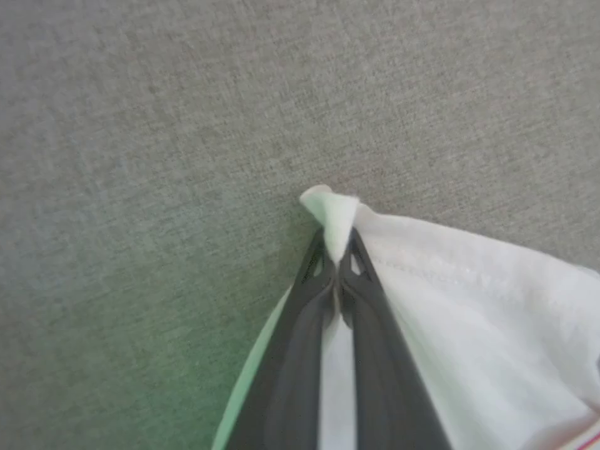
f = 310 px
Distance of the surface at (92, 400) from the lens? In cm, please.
9.7 cm
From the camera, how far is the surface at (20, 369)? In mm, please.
94 mm
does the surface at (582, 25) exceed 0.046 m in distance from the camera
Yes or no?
yes
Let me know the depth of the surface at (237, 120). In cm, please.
9.1 cm
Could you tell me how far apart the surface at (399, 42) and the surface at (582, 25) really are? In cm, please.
7.0 cm
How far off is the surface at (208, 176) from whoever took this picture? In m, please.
0.092 m
